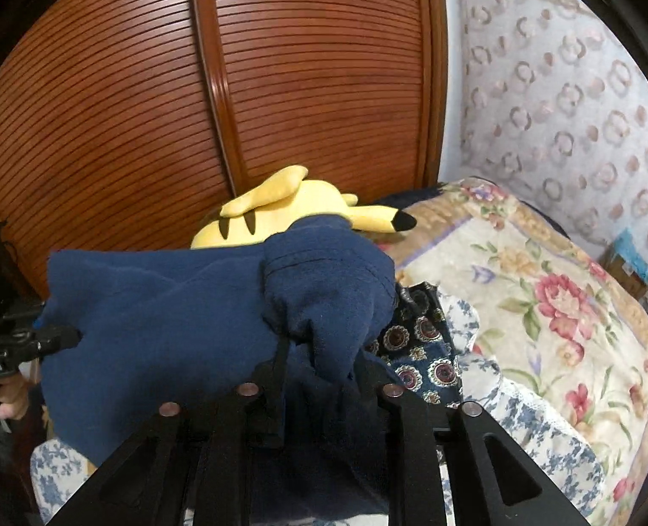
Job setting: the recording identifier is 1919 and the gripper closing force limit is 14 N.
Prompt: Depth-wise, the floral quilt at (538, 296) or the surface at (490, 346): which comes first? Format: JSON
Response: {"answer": "surface at (490, 346)"}

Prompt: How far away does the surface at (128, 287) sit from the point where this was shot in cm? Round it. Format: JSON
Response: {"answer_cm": 15}

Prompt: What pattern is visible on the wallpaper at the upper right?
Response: Rings and dots

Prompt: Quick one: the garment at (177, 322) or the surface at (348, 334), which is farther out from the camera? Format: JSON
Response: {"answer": "garment at (177, 322)"}

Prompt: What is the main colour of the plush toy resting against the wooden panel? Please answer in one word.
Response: Yellow

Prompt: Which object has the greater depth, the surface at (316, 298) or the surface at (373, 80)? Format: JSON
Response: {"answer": "surface at (373, 80)"}

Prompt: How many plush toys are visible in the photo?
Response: One plush toy

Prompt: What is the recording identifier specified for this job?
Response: 1919

